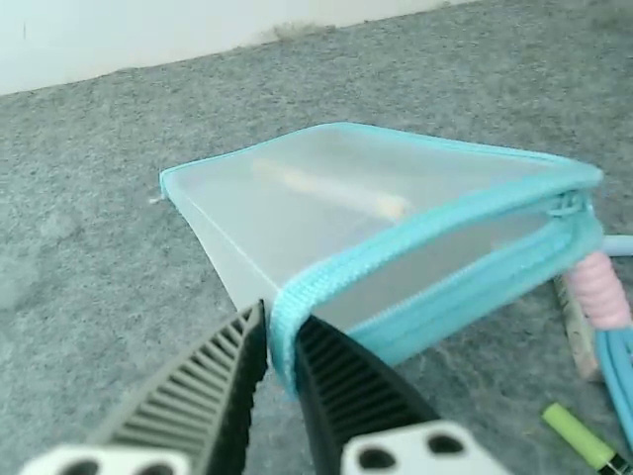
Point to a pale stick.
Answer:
(330, 189)

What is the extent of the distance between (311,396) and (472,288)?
6.4 centimetres

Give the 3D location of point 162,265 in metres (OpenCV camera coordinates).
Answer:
(-0.088, 0.015, 0.257)

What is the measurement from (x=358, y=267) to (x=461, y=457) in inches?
2.12

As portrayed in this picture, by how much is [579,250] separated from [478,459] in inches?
4.04

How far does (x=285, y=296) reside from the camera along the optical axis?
11.5cm

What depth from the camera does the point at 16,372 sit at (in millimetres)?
222

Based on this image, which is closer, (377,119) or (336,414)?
(336,414)

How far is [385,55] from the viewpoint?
38.0 centimetres

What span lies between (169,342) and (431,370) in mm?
128

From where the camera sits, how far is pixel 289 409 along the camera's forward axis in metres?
0.20

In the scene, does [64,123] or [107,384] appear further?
[64,123]

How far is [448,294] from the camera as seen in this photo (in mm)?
131

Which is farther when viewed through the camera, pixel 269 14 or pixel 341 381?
pixel 269 14

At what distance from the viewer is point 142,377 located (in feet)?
0.70

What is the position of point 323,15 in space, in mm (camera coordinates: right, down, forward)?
(8, -208, 418)

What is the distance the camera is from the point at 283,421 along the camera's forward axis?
19.4 cm

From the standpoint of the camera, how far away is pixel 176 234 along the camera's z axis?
0.892ft
